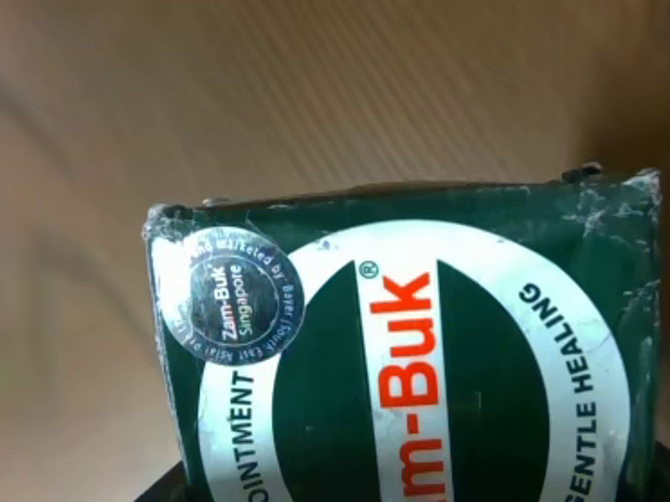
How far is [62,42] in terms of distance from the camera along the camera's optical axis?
246 mm

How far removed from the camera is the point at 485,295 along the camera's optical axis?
6.2 centimetres

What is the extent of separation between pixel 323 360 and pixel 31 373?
226mm

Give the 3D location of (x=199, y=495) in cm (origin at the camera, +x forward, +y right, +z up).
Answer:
(6.9, -1.6, -2.9)

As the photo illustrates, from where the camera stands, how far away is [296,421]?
6.7cm

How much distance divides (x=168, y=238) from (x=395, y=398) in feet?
0.101

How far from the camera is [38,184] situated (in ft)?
0.826

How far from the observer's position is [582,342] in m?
0.061

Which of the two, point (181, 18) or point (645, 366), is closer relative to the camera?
point (645, 366)

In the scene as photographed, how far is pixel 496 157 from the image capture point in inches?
5.88

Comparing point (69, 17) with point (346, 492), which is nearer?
point (346, 492)

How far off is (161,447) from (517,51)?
0.571ft

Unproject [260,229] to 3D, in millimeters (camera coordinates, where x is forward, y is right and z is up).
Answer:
(65, -8, 2)

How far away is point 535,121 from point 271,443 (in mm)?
111

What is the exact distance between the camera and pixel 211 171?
0.202 metres

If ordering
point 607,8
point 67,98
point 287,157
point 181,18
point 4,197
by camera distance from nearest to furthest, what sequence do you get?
point 607,8
point 287,157
point 181,18
point 67,98
point 4,197

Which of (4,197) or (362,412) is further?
(4,197)

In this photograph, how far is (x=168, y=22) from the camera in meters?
0.215

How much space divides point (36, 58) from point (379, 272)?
0.242 m

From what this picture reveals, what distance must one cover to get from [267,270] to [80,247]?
194mm

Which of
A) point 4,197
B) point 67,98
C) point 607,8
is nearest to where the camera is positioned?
point 607,8

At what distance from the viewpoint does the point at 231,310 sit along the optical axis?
0.217ft

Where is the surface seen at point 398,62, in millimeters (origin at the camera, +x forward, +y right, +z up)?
(166, 18, 53)
